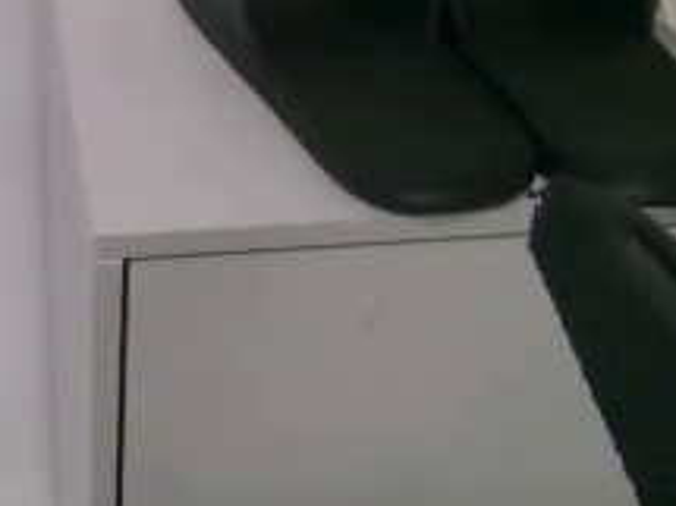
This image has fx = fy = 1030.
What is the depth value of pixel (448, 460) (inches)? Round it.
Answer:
18 in or so.
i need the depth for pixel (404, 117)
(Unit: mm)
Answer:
Roughly 381 mm.
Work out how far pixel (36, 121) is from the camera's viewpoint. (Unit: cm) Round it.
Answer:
Pixel (36, 121) sits about 63 cm away.
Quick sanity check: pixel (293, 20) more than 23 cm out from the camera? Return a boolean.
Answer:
True
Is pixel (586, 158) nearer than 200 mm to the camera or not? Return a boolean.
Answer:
False
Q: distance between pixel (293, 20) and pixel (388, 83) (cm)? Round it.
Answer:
It's about 5 cm.
